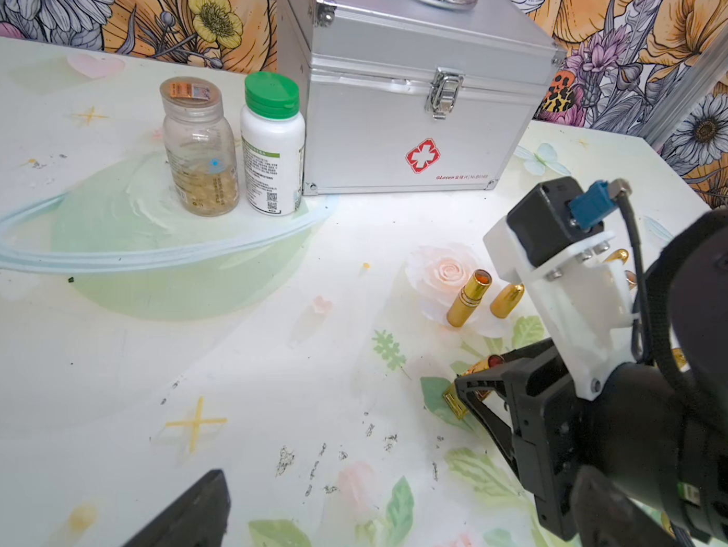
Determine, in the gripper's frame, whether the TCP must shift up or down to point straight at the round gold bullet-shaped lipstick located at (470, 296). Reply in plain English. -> In the tool frame, pointing straight at the round gold bullet-shaped lipstick located at (470, 296) requires the gripper to move down.
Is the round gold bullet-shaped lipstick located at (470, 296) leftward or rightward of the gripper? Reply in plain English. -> Aligning the TCP with the round gold bullet-shaped lipstick located at (470, 296) requires a shift to the right.
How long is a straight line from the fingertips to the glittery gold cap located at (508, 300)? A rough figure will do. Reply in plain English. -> The distance from the fingertips to the glittery gold cap located at (508, 300) is 261 mm.
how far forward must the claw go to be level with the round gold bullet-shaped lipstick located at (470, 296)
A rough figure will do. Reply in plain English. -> Measured along the approach axis, the fingertips are short of the round gold bullet-shaped lipstick located at (470, 296) by 200 mm.
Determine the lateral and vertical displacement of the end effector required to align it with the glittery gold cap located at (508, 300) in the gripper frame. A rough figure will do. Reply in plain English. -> The in-plane displacement from the gripper axis to the glittery gold cap located at (508, 300) amounts to 97 mm right and 70 mm down.
